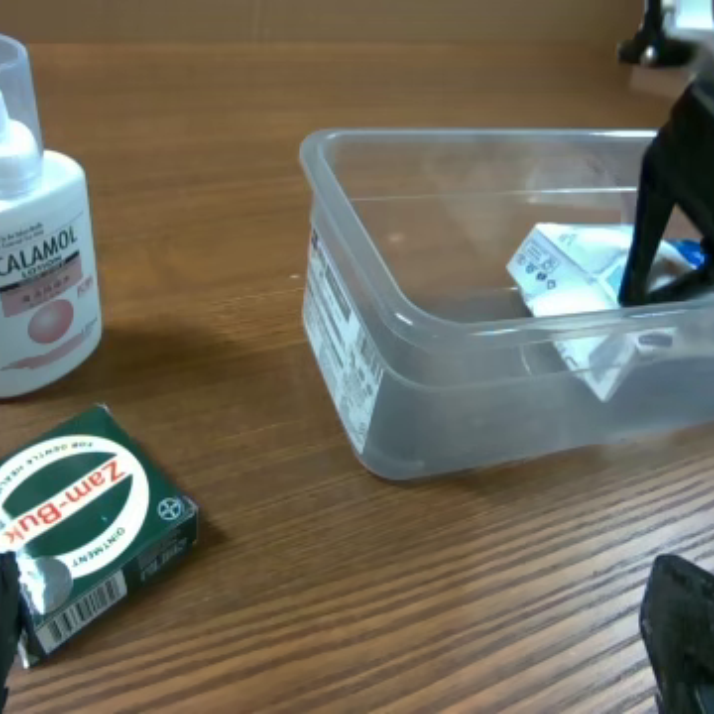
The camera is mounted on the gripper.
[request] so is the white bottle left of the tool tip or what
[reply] Yes.
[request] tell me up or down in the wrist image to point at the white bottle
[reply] Up.
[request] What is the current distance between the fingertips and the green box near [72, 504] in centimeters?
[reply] Approx. 15.0 cm.
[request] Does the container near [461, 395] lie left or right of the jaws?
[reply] Right.
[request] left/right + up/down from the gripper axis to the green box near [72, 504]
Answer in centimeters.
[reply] 8.9 cm left / 6.6 cm down.
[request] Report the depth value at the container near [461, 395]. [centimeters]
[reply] Approx. 23.1 cm.
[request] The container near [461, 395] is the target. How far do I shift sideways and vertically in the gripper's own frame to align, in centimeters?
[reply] 4.4 cm right / 4.1 cm down.
